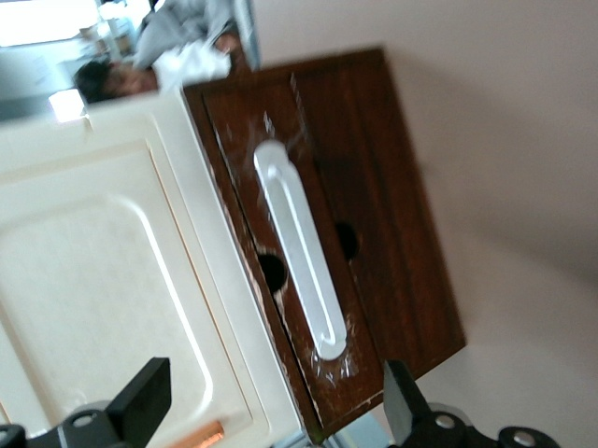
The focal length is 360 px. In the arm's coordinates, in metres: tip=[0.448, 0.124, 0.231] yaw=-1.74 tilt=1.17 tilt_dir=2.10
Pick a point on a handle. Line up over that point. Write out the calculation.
Handle: at (277, 173)
Going straight down, the gripper lands: right of the image
Error right in the image ≈ -0.164 m
Error up in the image ≈ -0.041 m
Image right, in the arm's axes = (cos(yaw), sin(yaw)) = (cos(-1.74), sin(-1.74)) = (-0.168, -0.986)
Image up, in the arm's axes = (-sin(yaw), cos(yaw)) = (0.986, -0.168)
Move = error right × image right + error up × image up = -0.164 × (-0.168, -0.986) + (-0.041) × (0.986, -0.168) = (-0.013, 0.169) m
Goal = tip + move = (0.448, 0.124) + (-0.013, 0.169) = (0.435, 0.293) m
Length of the move = √((-0.013)² + 0.169²) = 0.169 m
Already lined up (within 0.02 m)? 0.169 ≥ 0.02, so no
